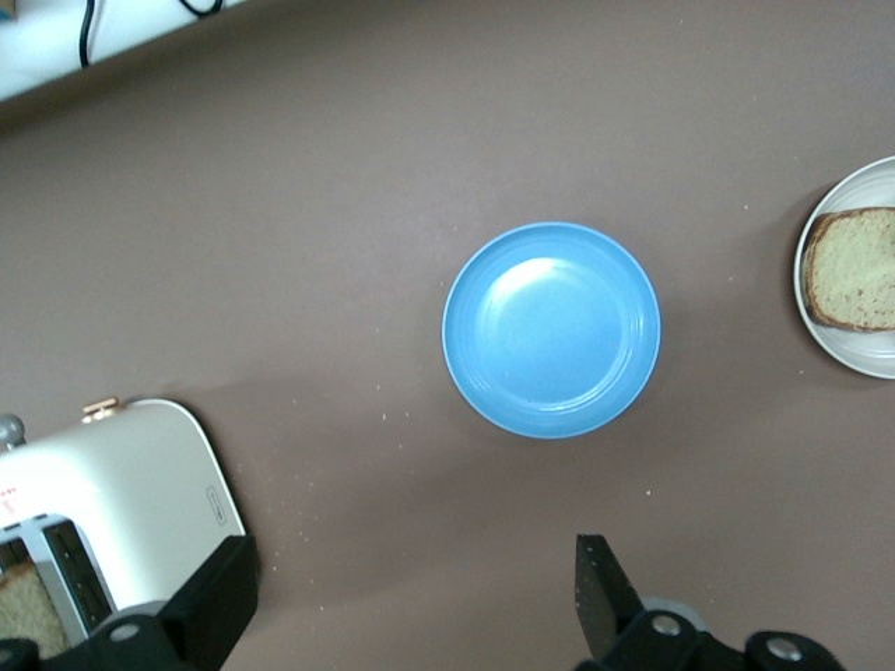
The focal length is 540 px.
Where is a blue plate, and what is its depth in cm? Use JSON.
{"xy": [553, 332], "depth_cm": 50.9}
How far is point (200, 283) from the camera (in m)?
0.531
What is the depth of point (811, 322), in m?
0.494
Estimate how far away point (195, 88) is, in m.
0.515
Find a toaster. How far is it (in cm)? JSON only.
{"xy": [127, 489], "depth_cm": 40.9}
